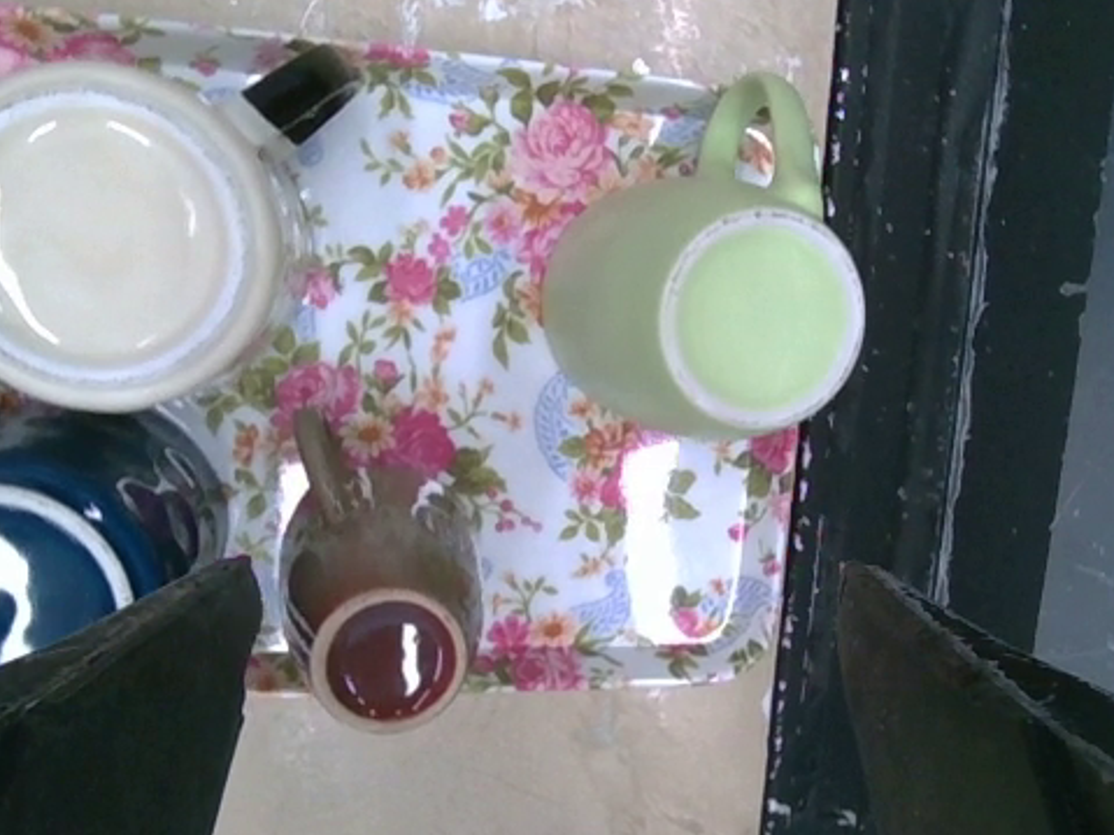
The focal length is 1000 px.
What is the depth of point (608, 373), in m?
0.295
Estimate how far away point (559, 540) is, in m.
0.360
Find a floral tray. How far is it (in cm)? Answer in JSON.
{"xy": [631, 540], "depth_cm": 36.7}
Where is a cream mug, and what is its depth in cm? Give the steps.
Location: (103, 208)
Edges: (126, 68), (147, 405)
Size in pixels = √((147 - 126)² + (405 - 68)²) = 338 px
Real size ≈ 7.9 cm
Depth = focal length · real size / size in pixels = 1000 · 7.9 / 338 = 23.4 cm
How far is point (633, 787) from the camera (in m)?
0.386
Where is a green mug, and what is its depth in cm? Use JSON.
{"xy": [705, 308], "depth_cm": 25.1}
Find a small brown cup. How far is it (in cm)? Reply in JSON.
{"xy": [384, 596], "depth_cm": 26.0}
